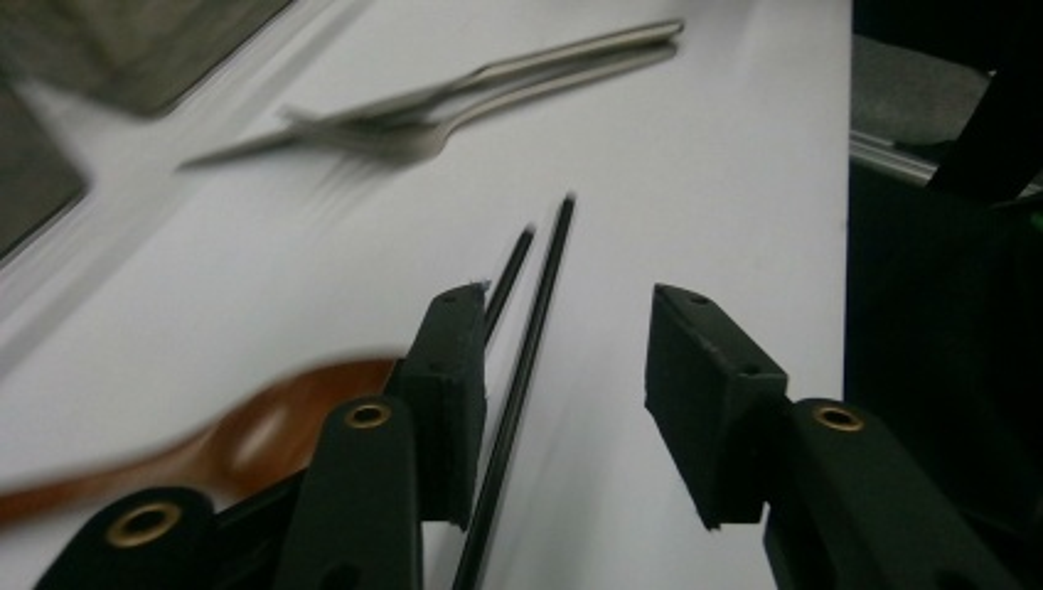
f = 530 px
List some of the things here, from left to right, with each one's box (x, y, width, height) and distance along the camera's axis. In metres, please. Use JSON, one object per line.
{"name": "brown wooden spoon", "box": [0, 359, 394, 170], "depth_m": 0.133}
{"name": "silver fork", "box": [180, 20, 504, 147], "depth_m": 0.222}
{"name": "silver fork", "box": [283, 44, 393, 121], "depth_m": 0.206}
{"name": "black chopstick", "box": [453, 194, 123, 396], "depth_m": 0.134}
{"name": "black chopstick", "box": [485, 226, 49, 118], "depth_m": 0.183}

